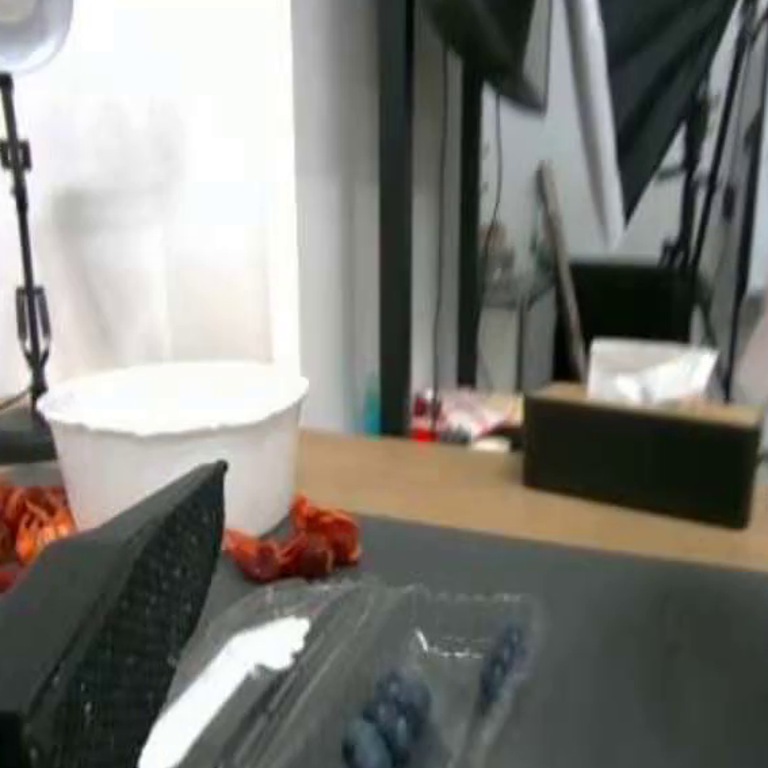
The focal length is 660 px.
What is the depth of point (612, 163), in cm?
117.0
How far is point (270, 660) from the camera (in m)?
0.364
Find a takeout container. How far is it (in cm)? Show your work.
Pixel: (111, 436)
Edge pixels: (55, 440), (295, 448)
Apparent size = √((295 - 55)² + (448 - 440)²) = 240 px
Actual size ≈ 18.6 cm
Depth = focal length × actual size / apparent size = 660 × 18.6 / 240 = 51.2 cm
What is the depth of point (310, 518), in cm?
52.8
